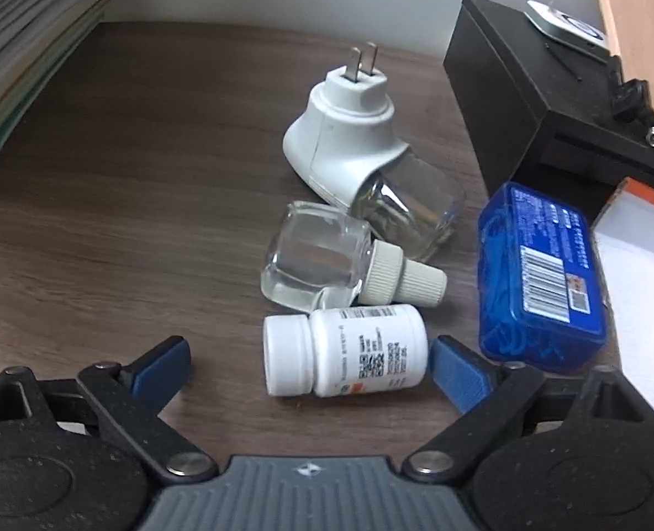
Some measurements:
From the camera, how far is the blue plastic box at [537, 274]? Estimated at 0.170 m.
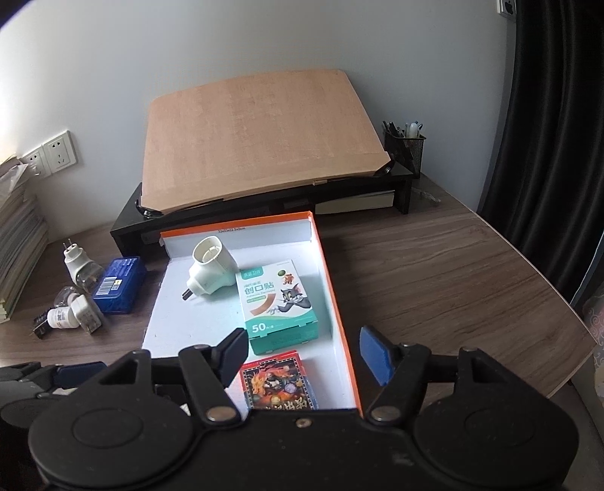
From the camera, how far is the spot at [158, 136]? Estimated at 0.407 m.
